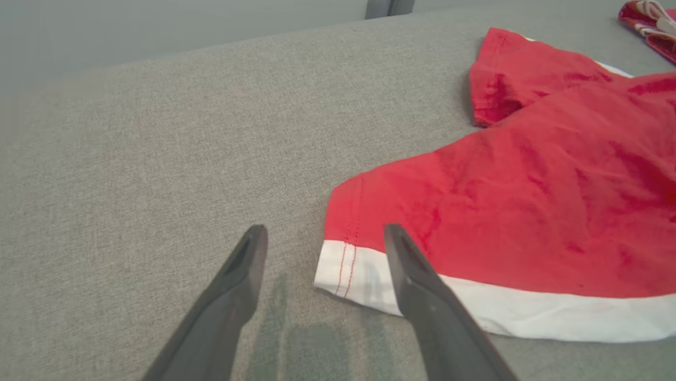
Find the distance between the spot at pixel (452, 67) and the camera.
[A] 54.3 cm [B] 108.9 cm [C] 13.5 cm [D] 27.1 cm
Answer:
[D] 27.1 cm
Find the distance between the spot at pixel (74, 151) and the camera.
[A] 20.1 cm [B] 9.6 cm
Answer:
[A] 20.1 cm
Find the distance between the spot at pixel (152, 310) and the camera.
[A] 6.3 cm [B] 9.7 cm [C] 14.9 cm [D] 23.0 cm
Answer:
[C] 14.9 cm
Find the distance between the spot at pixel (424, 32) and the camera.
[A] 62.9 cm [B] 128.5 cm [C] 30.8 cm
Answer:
[C] 30.8 cm
